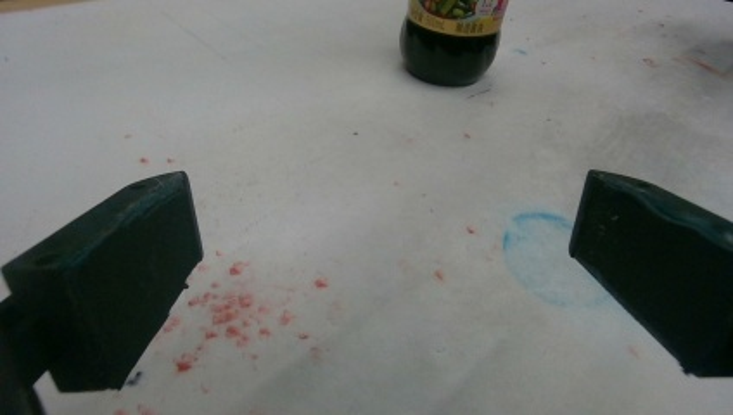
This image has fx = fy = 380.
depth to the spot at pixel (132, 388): 12.1 centimetres
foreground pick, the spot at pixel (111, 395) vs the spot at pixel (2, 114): the spot at pixel (111, 395)
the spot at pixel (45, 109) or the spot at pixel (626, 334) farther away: the spot at pixel (45, 109)
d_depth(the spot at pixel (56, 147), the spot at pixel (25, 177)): 2.5 centimetres
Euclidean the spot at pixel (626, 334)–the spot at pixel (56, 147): 28.2 centimetres
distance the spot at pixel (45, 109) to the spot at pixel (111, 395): 17.8 centimetres
